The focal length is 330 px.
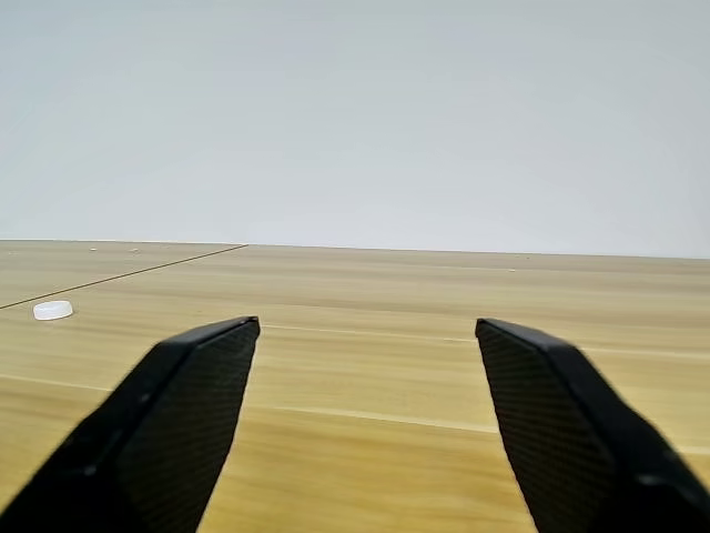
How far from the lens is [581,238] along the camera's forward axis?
554 millimetres

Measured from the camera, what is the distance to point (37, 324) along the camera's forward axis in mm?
303

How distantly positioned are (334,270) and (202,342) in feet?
1.361

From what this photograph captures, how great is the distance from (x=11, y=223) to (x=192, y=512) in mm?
937

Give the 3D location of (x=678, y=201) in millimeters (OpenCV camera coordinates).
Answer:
(496, -133, 518)

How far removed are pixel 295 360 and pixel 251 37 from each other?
0.537m

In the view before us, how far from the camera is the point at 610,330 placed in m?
0.305

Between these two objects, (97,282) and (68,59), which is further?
(68,59)

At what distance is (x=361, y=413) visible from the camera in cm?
19.1

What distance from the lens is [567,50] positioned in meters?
0.475

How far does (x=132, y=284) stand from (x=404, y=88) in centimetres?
47.2

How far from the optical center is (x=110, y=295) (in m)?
0.375

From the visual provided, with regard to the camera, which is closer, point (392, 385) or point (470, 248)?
point (392, 385)

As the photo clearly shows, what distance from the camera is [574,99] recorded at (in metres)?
0.494

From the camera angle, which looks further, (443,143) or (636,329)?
(443,143)

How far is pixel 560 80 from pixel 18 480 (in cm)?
68.2

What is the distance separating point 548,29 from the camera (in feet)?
1.541

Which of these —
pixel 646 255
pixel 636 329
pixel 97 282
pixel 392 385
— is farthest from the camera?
pixel 646 255

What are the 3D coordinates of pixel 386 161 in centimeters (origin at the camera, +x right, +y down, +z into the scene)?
(4.5, -20.7, 55.4)

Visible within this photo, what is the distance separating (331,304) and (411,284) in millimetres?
117

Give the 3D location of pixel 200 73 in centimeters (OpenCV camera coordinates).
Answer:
(-26.1, -34.9, 55.0)

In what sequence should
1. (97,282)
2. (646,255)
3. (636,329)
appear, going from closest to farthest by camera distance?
(636,329) < (97,282) < (646,255)

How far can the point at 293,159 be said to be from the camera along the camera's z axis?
1.882ft
